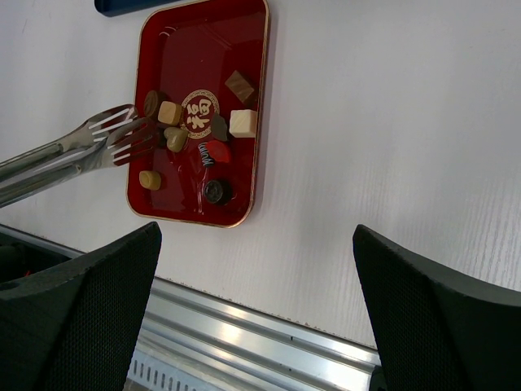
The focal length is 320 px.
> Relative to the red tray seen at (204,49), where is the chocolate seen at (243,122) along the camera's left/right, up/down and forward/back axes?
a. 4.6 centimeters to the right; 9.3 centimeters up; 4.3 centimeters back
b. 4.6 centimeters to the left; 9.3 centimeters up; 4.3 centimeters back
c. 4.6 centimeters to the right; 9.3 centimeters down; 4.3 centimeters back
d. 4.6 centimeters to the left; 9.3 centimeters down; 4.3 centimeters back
c. 4.6 centimeters to the right; 9.3 centimeters down; 4.3 centimeters back
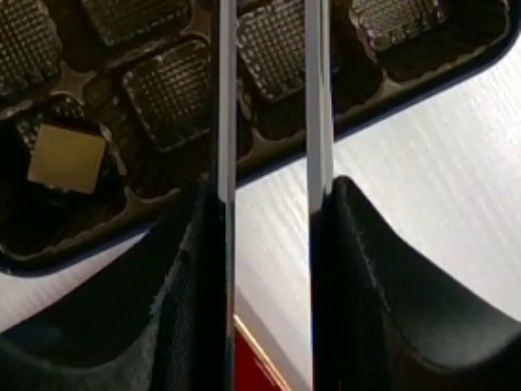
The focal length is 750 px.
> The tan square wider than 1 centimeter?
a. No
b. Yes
b. Yes
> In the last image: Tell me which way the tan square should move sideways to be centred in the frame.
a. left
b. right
b. right
